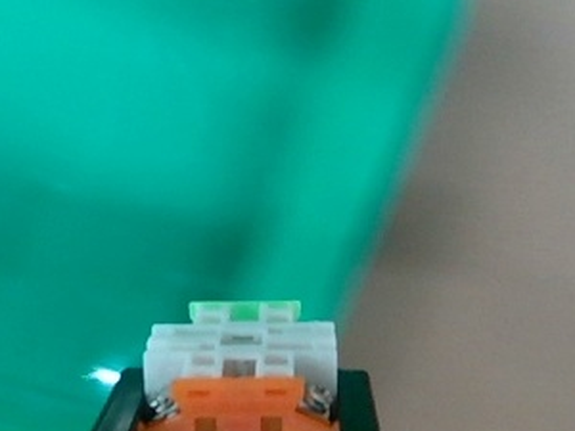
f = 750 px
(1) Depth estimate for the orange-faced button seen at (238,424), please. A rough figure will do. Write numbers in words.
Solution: thirteen centimetres
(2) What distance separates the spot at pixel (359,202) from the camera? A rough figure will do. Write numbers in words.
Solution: twenty-two centimetres
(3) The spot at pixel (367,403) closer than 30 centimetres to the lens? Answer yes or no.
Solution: yes
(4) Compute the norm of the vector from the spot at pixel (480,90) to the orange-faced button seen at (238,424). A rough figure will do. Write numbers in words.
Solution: fourteen centimetres
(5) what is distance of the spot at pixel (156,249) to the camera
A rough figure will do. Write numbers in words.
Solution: twenty-six centimetres
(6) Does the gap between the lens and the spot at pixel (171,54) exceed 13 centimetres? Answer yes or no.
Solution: yes
